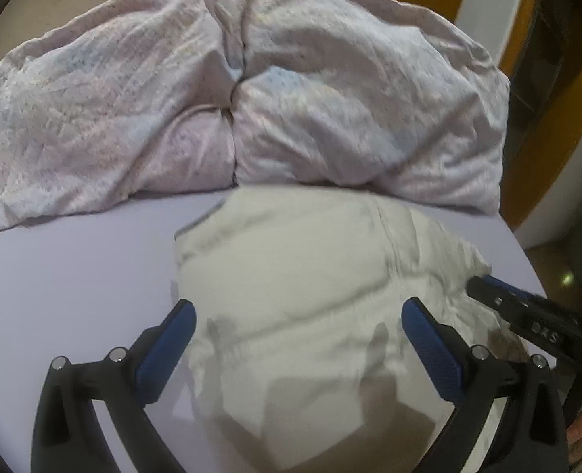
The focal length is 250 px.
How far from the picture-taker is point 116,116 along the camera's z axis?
0.23 metres

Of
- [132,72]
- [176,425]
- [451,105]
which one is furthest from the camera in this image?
[451,105]

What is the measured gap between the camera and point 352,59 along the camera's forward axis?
0.841ft

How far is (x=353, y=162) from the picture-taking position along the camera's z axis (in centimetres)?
33.2

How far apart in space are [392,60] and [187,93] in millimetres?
266

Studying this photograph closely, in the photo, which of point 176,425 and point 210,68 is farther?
point 210,68

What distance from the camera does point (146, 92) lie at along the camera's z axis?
0.763ft

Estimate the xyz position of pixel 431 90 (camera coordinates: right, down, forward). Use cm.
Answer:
(19.8, -20.8, 26.8)

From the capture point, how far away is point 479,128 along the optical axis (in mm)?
318

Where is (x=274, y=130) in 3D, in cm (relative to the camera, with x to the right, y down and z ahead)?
(-2.2, -13.2, 29.0)

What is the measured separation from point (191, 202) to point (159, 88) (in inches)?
6.29

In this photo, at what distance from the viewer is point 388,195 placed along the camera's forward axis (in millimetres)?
401

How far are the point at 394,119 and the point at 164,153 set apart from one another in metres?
0.31

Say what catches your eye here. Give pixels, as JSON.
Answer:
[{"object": "bed sheet", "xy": [78, 272]}]

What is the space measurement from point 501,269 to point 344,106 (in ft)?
1.31

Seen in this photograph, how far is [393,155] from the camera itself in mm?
333

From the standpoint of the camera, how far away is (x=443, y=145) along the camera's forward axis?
1.119ft

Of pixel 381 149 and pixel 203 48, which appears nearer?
pixel 203 48
